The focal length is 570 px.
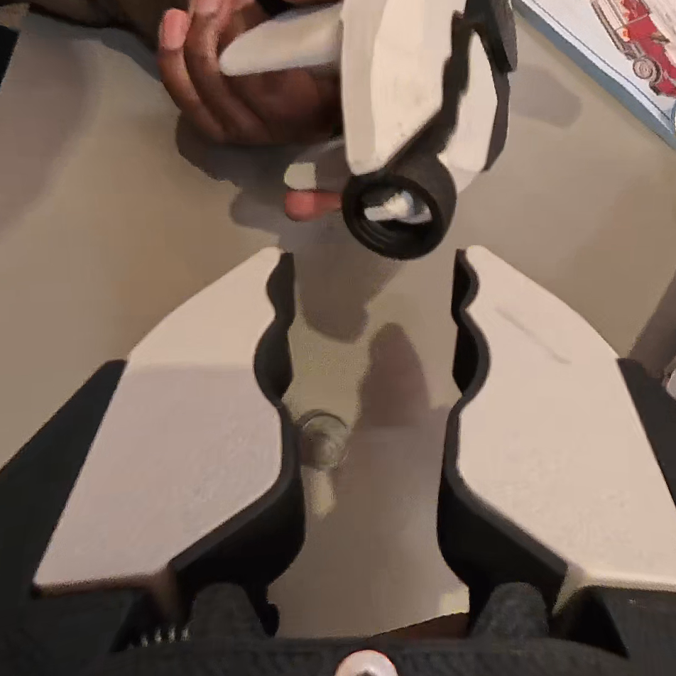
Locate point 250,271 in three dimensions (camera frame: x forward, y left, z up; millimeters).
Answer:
(117, 17, 14)

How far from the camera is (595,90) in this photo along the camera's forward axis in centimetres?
27.9

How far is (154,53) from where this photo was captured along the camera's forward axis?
0.28 meters

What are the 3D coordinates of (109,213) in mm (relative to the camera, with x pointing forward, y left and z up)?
(243, 94, 54)

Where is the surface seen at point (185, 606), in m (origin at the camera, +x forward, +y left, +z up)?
(0.069, 0.017, -0.030)

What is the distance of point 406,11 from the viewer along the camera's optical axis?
112 mm

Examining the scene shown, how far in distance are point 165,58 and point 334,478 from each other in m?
0.16

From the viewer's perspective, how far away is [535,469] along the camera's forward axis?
0.07 metres

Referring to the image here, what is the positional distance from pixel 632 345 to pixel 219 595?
8.18 inches

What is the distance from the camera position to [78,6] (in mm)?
269

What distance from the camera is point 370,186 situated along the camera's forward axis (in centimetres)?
11.2

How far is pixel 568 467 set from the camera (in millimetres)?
74

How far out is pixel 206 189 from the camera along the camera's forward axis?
0.25 m

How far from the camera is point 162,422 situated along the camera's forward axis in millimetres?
85
